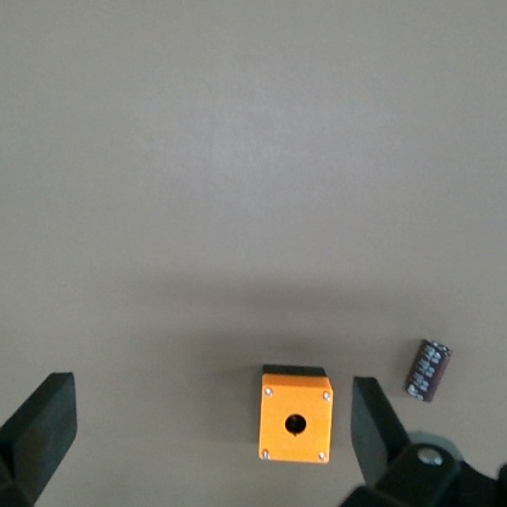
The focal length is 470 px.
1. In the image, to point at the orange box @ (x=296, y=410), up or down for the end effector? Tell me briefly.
Down.
